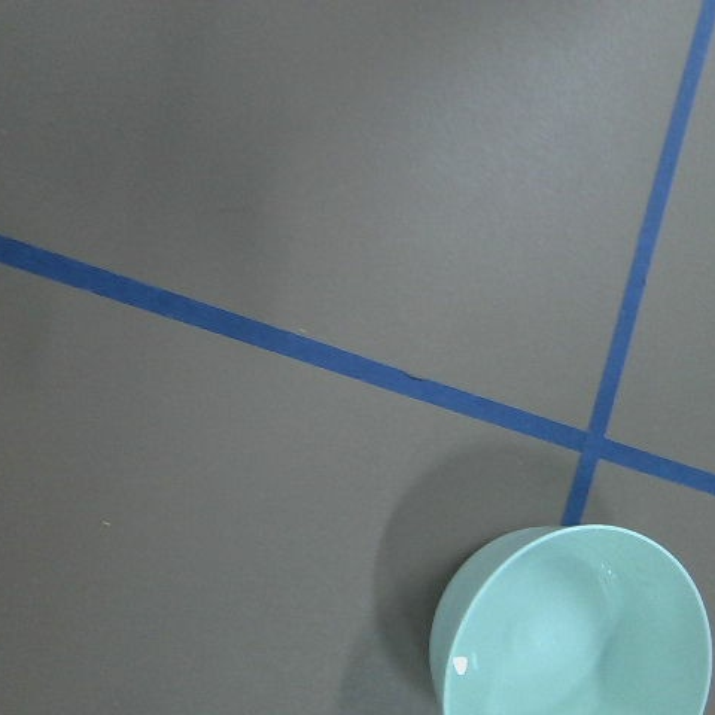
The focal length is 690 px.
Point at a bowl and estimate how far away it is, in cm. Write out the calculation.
Location: (575, 618)
Edge pixels: (434, 619), (706, 619)
Size in pixels = 706 − 434 = 272 px
Actual size ≈ 11.7 cm
Depth = focal length × actual size ÷ size in pixels = 690 × 11.7 ÷ 272 = 29.7 cm
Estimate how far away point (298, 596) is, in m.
0.288
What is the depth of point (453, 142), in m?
0.307
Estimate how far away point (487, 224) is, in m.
0.311
